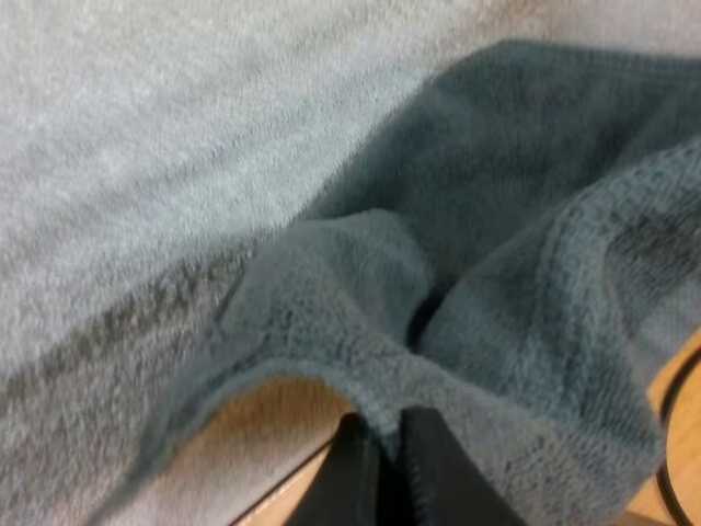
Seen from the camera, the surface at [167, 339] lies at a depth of 0.299 m.
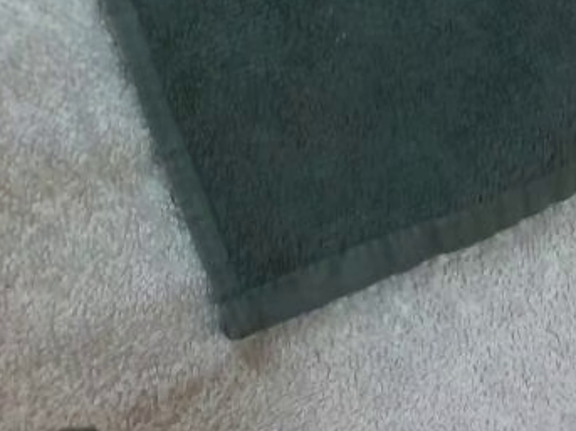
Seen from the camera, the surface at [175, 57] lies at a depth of 0.301 m.
